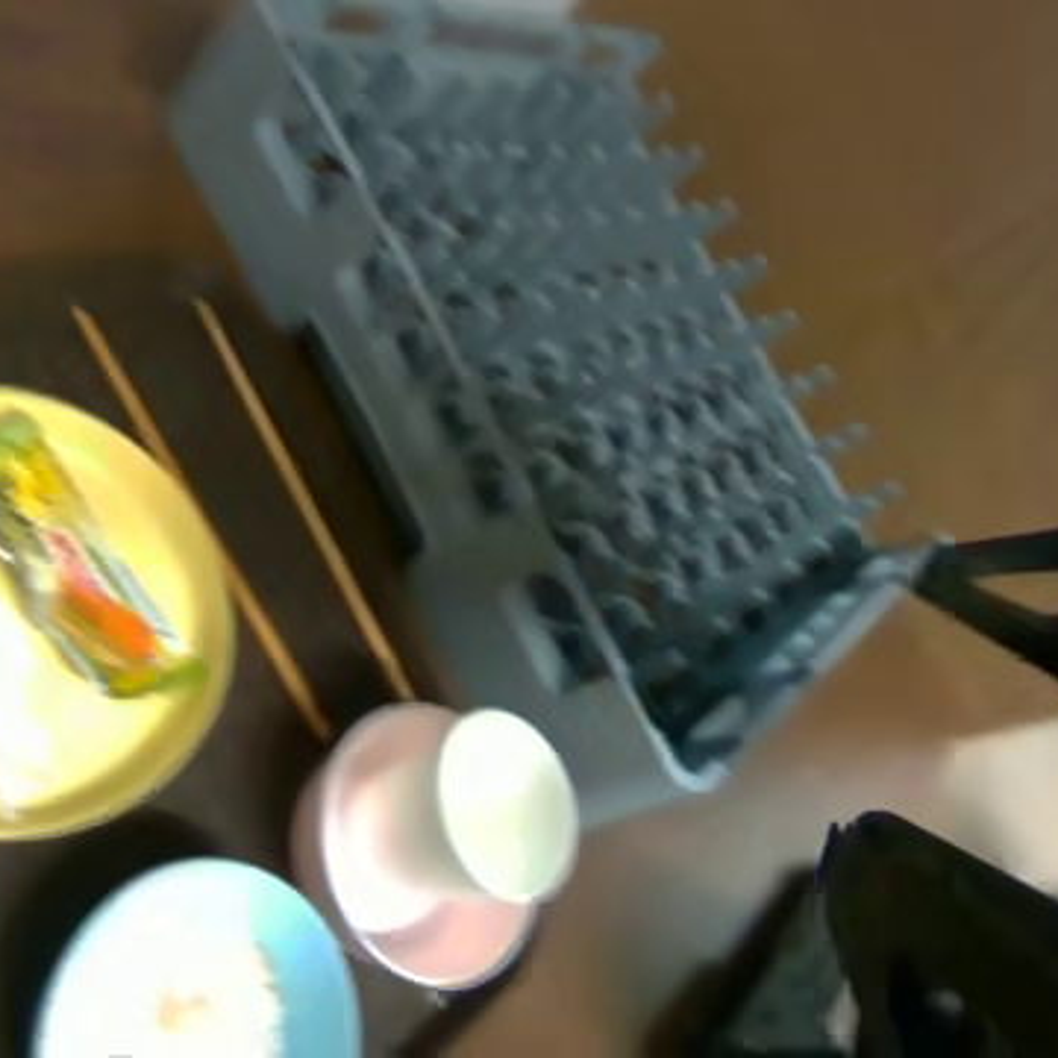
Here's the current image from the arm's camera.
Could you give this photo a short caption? A grey dish rack sits beside colourful dishes and two wooden sticks on a dark surface.
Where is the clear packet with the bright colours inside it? In the yellow bowl
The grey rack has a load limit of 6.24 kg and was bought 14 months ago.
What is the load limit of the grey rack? The grey rack's load limit is 6.24 kg.
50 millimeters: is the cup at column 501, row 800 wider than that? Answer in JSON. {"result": true}
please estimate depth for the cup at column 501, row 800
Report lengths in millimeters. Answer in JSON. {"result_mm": 400}
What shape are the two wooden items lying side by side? Long, thin sticks
